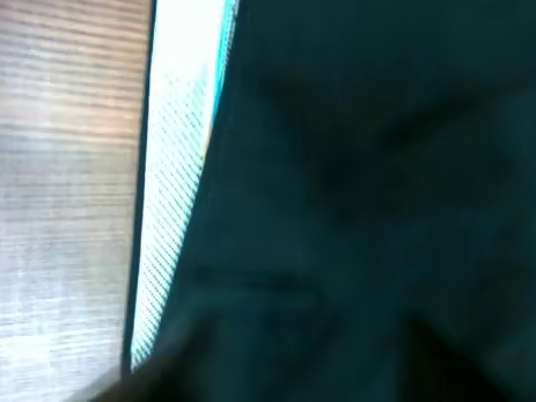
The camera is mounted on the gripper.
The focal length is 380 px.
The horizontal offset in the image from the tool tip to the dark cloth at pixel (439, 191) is 5cm to the right.
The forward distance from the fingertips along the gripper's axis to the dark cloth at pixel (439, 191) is 7cm.
